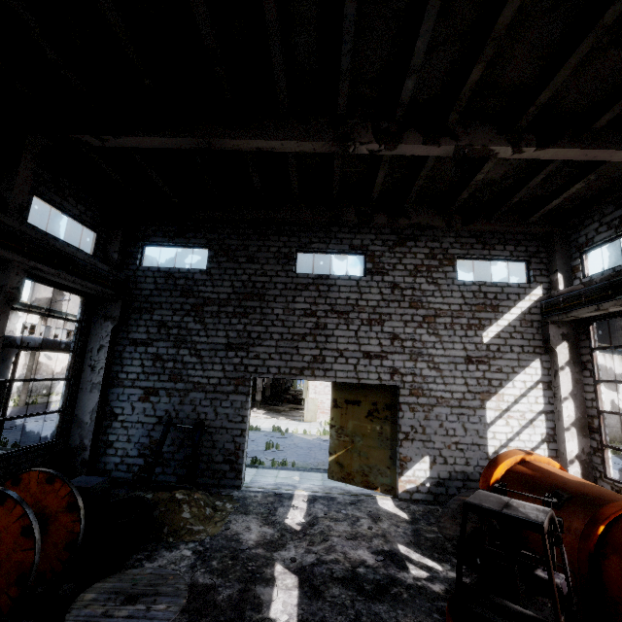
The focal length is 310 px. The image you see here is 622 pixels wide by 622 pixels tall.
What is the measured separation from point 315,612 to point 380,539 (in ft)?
10.4

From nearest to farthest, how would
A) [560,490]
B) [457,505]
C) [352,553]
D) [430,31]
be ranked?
[430,31]
[560,490]
[352,553]
[457,505]

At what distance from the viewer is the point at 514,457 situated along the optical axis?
841cm

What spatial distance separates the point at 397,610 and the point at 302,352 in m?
7.50

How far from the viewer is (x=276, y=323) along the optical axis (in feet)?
39.5

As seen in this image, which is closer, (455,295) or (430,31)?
(430,31)

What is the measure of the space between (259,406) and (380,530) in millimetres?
27962

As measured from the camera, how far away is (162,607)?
4504mm

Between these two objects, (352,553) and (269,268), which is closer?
(352,553)

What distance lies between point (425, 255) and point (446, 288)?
155 cm

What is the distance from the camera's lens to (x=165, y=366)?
11.9 m

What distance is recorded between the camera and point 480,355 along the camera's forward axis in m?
11.6

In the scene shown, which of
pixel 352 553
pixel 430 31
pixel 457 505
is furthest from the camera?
pixel 457 505

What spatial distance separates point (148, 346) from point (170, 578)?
28.0 ft

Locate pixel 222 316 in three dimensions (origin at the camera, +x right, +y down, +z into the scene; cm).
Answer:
(-348, 21, 1216)

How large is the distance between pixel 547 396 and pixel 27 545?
1442 centimetres

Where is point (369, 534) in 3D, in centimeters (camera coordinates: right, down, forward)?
(158, 600, 836)

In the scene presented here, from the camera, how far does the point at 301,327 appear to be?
12.0m

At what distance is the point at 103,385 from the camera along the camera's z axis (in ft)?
37.8

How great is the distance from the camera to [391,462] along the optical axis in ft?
37.2

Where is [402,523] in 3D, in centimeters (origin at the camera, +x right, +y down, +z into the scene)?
(272, 630, 923)

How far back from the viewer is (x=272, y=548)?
775 centimetres

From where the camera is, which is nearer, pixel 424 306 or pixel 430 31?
pixel 430 31
